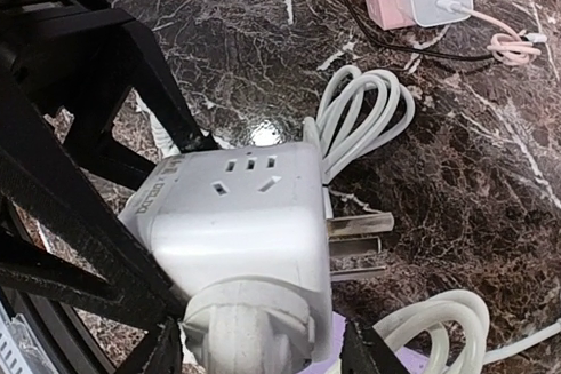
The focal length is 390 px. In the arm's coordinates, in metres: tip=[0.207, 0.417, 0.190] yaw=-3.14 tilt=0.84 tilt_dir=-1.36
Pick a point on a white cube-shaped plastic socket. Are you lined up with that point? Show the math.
White cube-shaped plastic socket: pixel (221, 216)
Where the gripper would land if lowered straight down: (263, 336)
Error right in the picture ≈ -0.007 m
Error up in the picture ≈ 0.031 m
Picture right, in the arm's axes = (cos(yaw), sin(yaw)) = (cos(-3.14), sin(-3.14)) = (-1.000, -0.002)
Picture up, in the arm's axes = (-sin(yaw), cos(yaw)) = (0.002, -1.000)
Move = error right × picture right + error up × picture up = -0.007 × (-1.000, -0.002) + 0.031 × (0.002, -1.000) = (0.007, -0.031) m
New position = tip + move = (0.207, 0.417) + (0.007, -0.031) = (0.214, 0.386) m
Distance to move = √(0.007² + (-0.031)²) = 0.032 m
Lined up (within 0.02 m)? 0.032 ≥ 0.02, so no
